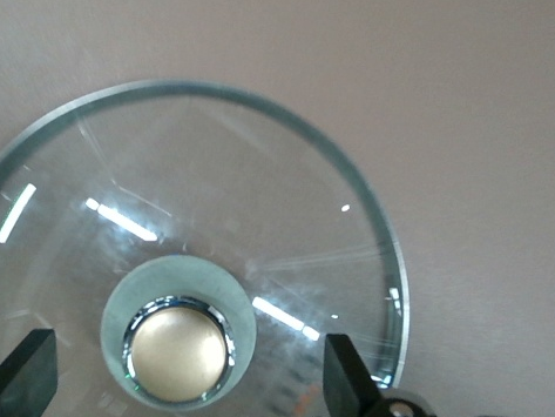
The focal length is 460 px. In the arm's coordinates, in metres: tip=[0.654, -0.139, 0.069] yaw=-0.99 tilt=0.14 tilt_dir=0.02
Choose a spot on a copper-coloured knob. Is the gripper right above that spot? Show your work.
Copper-coloured knob: pixel (178, 352)
Going straight down, the gripper lands at: (190, 342)
Gap right in the picture ≈ -0.006 m
Gap up in the picture ≈ -0.005 m
Picture right, in the arm's axes = (cos(yaw), sin(yaw)) = (cos(-0.99), sin(-0.99)) = (0.549, -0.836)
Picture up, in the arm's axes = (-sin(yaw), cos(yaw)) = (0.836, 0.549)
Move = gap right × picture right + gap up × picture up = -0.006 × (0.549, -0.836) + (-0.005) × (0.836, 0.549) = (-0.007, 0.002) m
Target = tip + move = (0.654, -0.139) + (-0.007, 0.002) = (0.647, -0.137) m
Distance to move = √((-0.007)² + 0.002²) = 0.007 m
Lined up (within 0.02 m)? 0.007 < 0.02, so yes
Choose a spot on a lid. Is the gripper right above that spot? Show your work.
Lid: pixel (181, 181)
Going straight down, the gripper lands at: (190, 342)
Gap right in the picture ≈ -0.004 m
Gap up in the picture ≈ 0.067 m
Picture right, in the arm's axes = (cos(yaw), sin(yaw)) = (cos(-0.99), sin(-0.99)) = (0.549, -0.836)
Picture up, in the arm's axes = (-sin(yaw), cos(yaw)) = (0.836, 0.549)
Move = gap right × picture right + gap up × picture up = -0.004 × (0.549, -0.836) + 0.067 × (0.836, 0.549) = (0.054, 0.040) m
Target = tip + move = (0.654, -0.139) + (0.054, 0.040) = (0.708, -0.099) m
Distance to move = √(0.054² + 0.040²) = 0.067 m
Lined up (within 0.02 m)? 0.067 ≥ 0.02, so no
